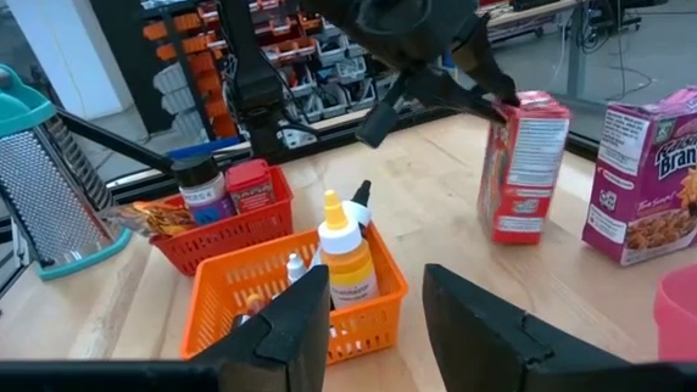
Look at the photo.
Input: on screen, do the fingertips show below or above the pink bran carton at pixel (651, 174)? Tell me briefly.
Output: The fingertips appear below the pink bran carton at pixel (651, 174) in the shot.
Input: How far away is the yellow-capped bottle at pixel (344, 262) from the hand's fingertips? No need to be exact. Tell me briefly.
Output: It measures 6 inches.
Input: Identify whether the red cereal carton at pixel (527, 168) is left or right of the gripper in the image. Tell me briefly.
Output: Looks like right.
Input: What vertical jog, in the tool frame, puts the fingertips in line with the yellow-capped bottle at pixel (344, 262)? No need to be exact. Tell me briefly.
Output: Move the gripper 3 inches down.
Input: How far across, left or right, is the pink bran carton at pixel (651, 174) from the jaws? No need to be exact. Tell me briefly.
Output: That's 8 inches to the right.
